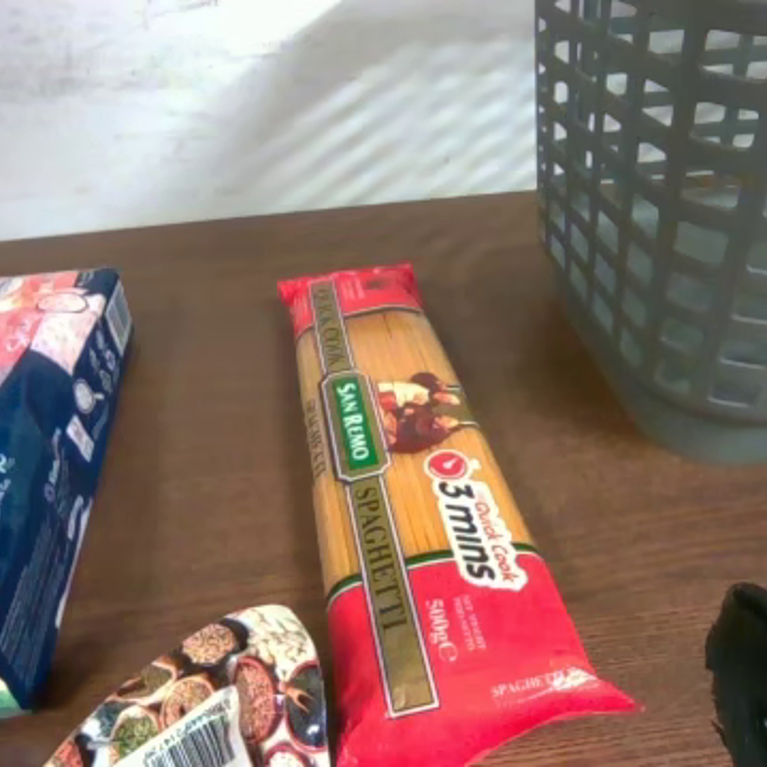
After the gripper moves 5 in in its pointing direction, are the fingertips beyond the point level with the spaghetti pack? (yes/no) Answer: no
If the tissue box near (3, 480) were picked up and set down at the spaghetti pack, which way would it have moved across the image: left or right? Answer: right
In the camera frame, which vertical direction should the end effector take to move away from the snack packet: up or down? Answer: up
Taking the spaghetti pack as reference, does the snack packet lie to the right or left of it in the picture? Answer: left
